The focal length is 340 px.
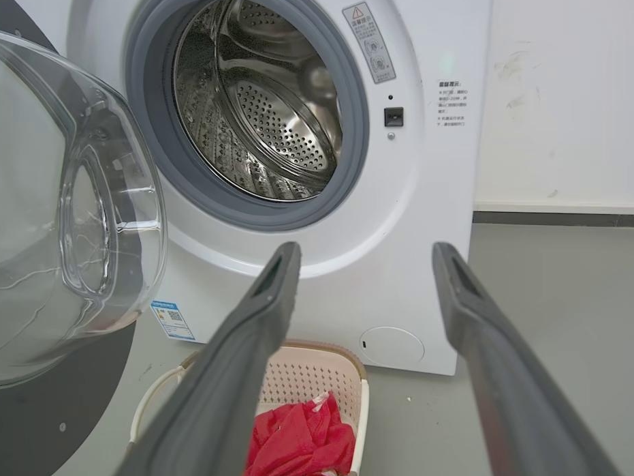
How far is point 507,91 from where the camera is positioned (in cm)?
81.8

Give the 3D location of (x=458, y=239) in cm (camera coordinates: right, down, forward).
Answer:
(18.7, 0.1, 43.2)

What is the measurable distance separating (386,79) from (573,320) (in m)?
0.669

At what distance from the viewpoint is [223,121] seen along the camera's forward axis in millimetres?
844

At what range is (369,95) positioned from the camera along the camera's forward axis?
392 mm

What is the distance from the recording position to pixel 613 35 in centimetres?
68.2

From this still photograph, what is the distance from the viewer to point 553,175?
0.889 m

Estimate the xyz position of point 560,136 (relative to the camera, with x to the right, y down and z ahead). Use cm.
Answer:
(65.3, -27.6, 83.1)

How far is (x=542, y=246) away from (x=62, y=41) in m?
1.097

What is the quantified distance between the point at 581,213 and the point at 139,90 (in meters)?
1.125

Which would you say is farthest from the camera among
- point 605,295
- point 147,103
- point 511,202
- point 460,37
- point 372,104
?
point 511,202

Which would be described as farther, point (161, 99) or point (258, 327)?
point (161, 99)

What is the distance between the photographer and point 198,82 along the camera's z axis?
0.759 meters

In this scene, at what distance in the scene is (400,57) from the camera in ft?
1.172

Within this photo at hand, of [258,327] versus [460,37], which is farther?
[460,37]

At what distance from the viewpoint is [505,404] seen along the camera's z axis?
62 mm

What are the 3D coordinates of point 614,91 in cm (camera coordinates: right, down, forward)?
(73.9, -36.6, 73.9)

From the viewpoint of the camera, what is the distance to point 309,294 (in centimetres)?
57.7

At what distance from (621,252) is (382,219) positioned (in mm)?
809

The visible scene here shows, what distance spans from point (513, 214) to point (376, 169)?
2.492 ft

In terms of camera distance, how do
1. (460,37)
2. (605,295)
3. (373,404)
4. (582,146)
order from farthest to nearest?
(582,146) > (605,295) > (373,404) > (460,37)

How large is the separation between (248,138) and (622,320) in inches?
38.53
